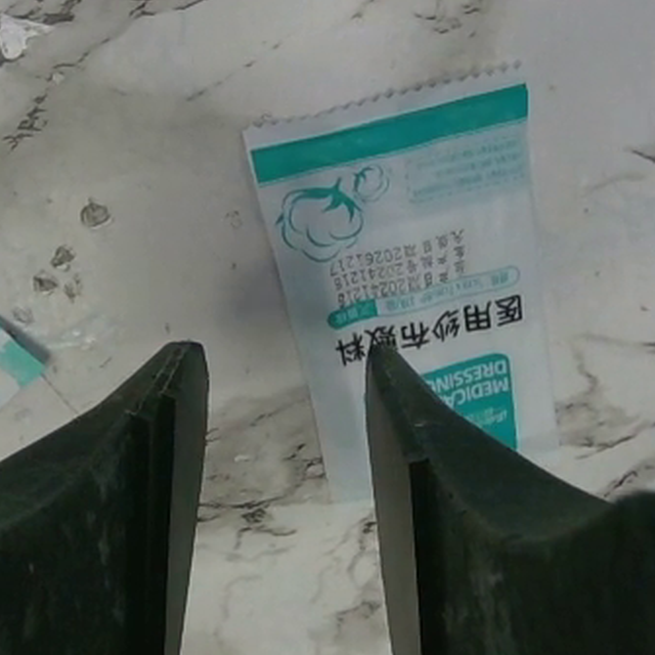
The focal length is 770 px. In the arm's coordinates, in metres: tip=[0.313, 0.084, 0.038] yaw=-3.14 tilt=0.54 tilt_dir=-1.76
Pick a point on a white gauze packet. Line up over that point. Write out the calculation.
White gauze packet: pixel (395, 200)
Where the gripper would land: (275, 315)
Error right in the image ≈ 0.027 m
Error up in the image ≈ 0.026 m
Image right, in the arm's axes = (cos(yaw), sin(yaw)) = (cos(-3.14), sin(-3.14)) = (-1.000, -0.002)
Image up, in the arm's axes = (-sin(yaw), cos(yaw)) = (0.002, -1.000)
Move = error right × image right + error up × image up = 0.027 × (-1.000, -0.002) + 0.026 × (0.002, -1.000) = (-0.027, -0.026) m
Goal = tip + move = (0.313, 0.084) + (-0.027, -0.026) = (0.286, 0.058) m
Length of the move = √((-0.027)² + (-0.026)²) = 0.037 m
Lined up to begin with (within 0.02 m)? 0.037 ≥ 0.02, so no
